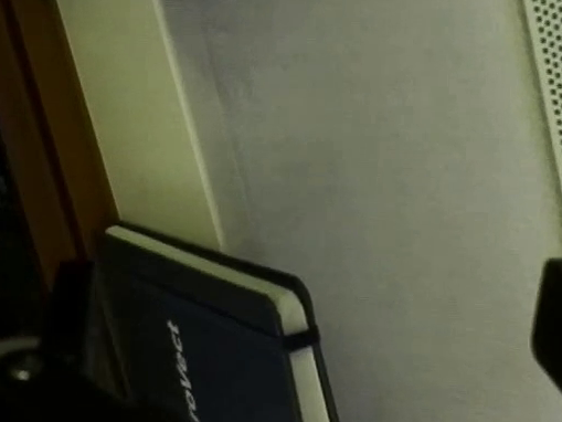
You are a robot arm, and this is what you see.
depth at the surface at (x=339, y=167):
37.1 centimeters
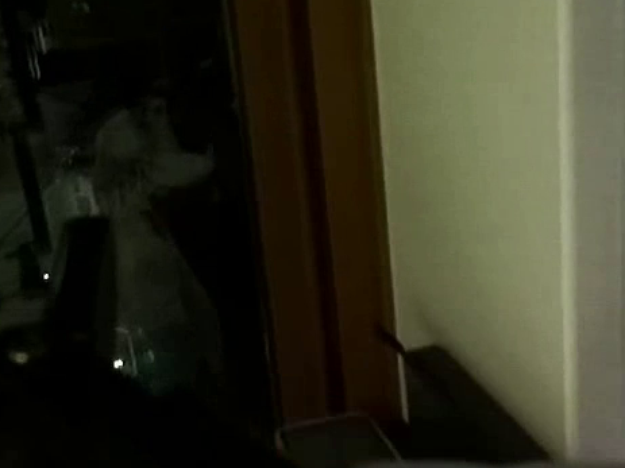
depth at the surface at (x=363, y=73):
40.6 centimeters
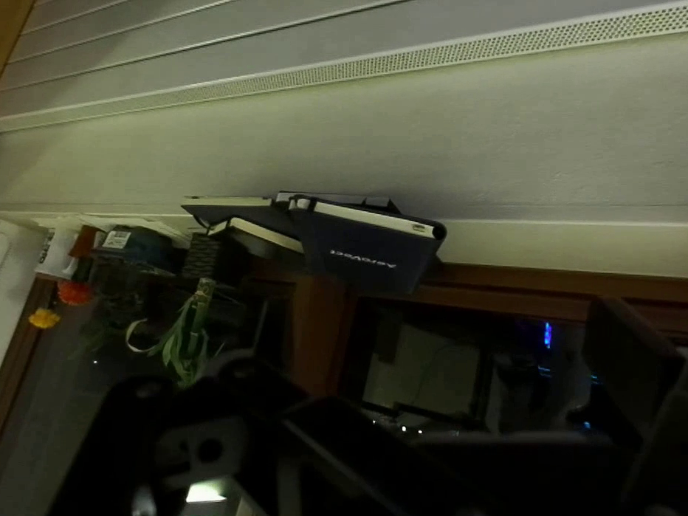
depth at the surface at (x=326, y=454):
8.4 centimeters
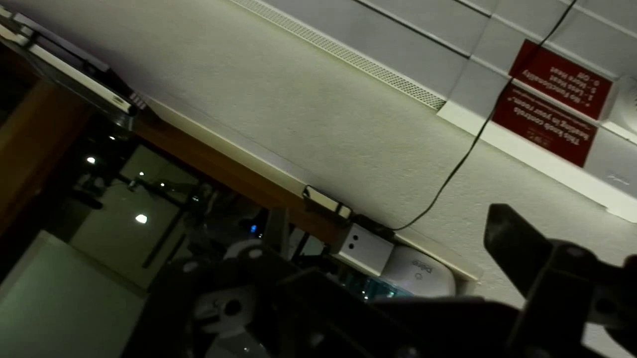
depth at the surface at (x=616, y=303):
11.2 centimeters
